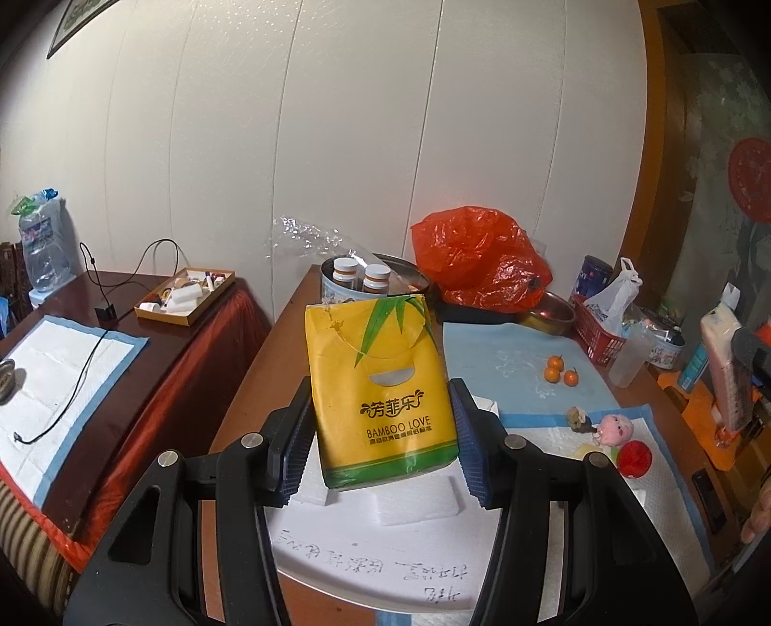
> Sweeping the pink plush toy closer to the yellow tissue pack: fingers go on which side of the pink plush toy, left or right, in the camera view?
(a) left (b) right
(b)
> Between the yellow tissue pack and the pink plush toy, which would min() with key set to pixel x return, the pink plush toy or the yellow tissue pack?
(a) the pink plush toy (b) the yellow tissue pack
(b)
> Would the orange plastic bag at (483, 261) overhang the gripper more than the yellow tissue pack does?
(a) yes (b) no
(a)
